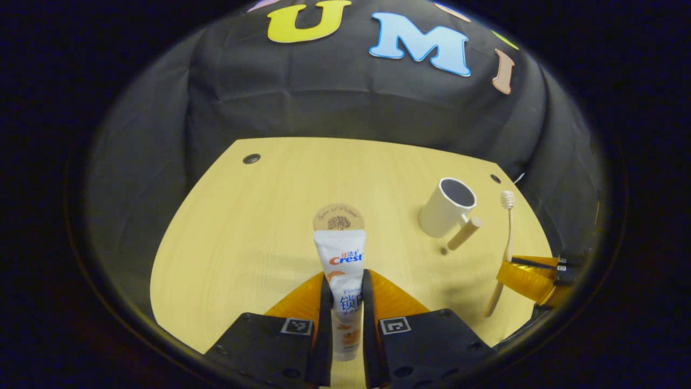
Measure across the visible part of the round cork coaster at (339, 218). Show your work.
Real span ≈ 8.7 cm
Edge pixels: (314, 217), (361, 216)
Span in the image = √((361 − 314)² + (217 − 216)²) = 47 px
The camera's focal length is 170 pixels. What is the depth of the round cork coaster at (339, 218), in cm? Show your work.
Distance from the camera = focal length × real span ÷ span in the image = 170 × 8.7 ÷ 47 = 31.5 cm
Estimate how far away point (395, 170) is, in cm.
46.7
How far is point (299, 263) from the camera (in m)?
0.240
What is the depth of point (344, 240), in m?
0.110
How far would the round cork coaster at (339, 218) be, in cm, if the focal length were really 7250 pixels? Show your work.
Distance from the camera = focal length × real span ÷ span in the image = 7250 × 8.7 ÷ 47 = 1342.0 cm
